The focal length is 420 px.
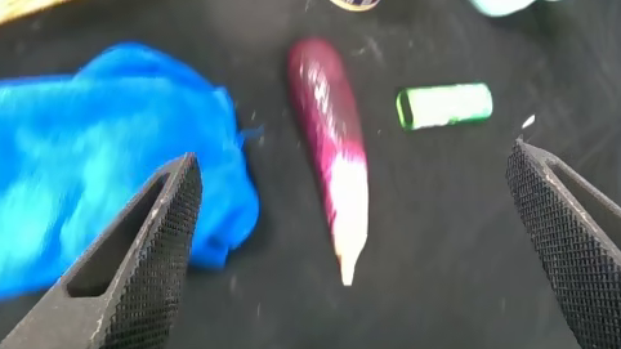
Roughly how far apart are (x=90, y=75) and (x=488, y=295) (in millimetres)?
326

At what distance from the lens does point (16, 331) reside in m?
0.07

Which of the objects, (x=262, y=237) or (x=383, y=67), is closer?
(x=262, y=237)

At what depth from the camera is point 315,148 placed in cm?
28.6

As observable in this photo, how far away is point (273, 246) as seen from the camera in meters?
0.28

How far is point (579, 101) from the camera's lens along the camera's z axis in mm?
418

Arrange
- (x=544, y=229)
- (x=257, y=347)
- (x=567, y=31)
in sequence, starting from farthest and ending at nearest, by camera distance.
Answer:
(x=567, y=31), (x=257, y=347), (x=544, y=229)

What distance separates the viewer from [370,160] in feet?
1.06

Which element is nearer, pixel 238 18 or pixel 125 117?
pixel 125 117

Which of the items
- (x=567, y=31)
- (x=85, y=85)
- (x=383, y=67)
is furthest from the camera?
(x=567, y=31)

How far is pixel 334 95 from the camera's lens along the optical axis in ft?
0.93

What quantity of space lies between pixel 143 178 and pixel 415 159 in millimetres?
208

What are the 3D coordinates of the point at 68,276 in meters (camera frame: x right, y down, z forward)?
(-0.045, 0.019, 0.079)

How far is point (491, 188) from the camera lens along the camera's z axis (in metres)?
0.36

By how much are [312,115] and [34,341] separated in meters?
0.23

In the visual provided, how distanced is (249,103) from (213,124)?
0.155ft

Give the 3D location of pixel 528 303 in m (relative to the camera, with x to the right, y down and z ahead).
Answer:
(0.183, 0.108, 0.342)

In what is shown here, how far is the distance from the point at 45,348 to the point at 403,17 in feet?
1.21

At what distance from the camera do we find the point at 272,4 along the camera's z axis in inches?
12.84

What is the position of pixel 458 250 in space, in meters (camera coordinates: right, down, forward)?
(0.119, 0.061, 0.331)

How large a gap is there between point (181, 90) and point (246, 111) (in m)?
0.06

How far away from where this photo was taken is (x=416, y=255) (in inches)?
12.46
